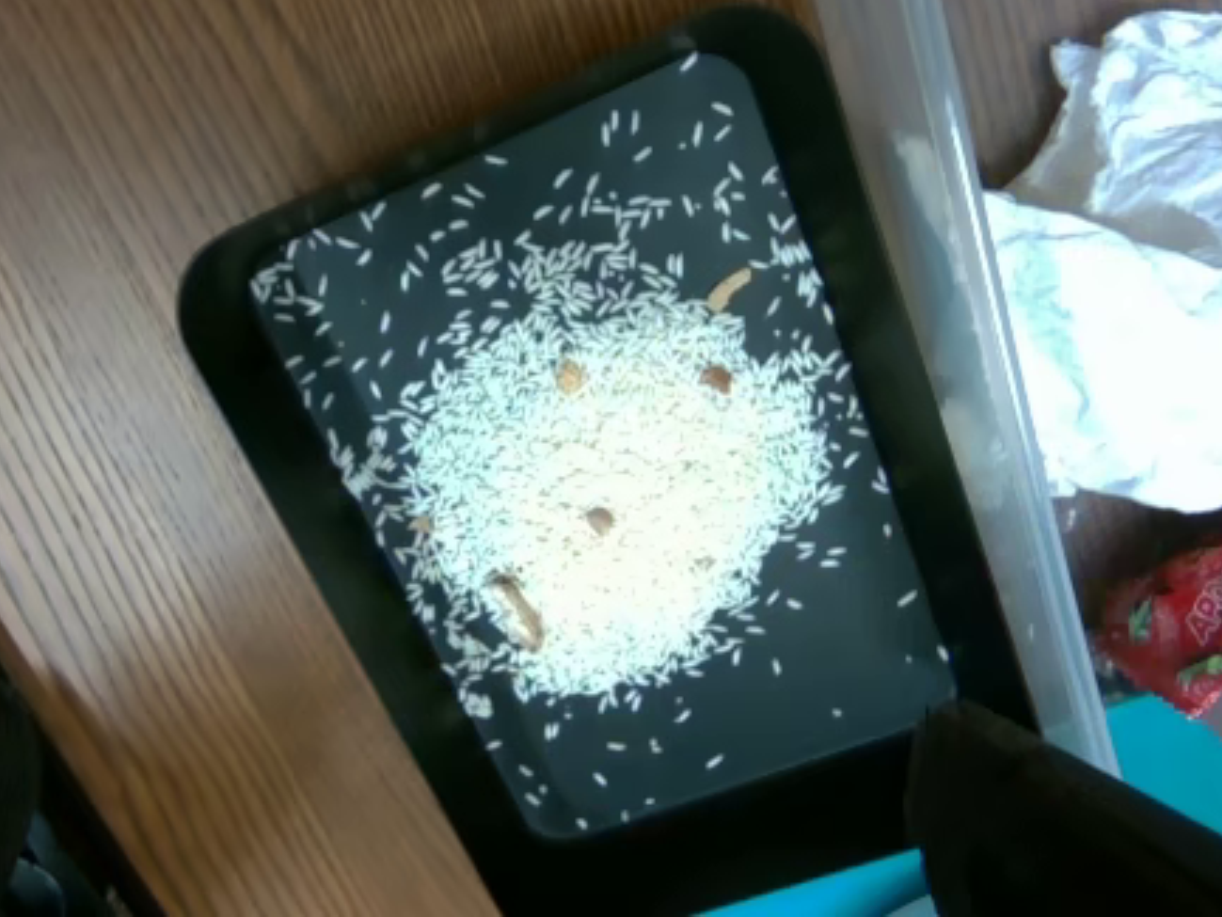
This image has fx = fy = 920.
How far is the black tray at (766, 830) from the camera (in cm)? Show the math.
True size ≈ 20.9 cm
Edge pixels: (350, 637), (923, 375)
Size in pixels = sqrt((923 - 350)^2 + (637 - 375)^2) = 630 px
Distance from the camera = focal length * true size / size in pixels = 920 * 20.9 / 630 = 30.5 cm
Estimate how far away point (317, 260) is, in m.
0.291
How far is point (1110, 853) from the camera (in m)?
0.067
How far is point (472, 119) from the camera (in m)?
0.278
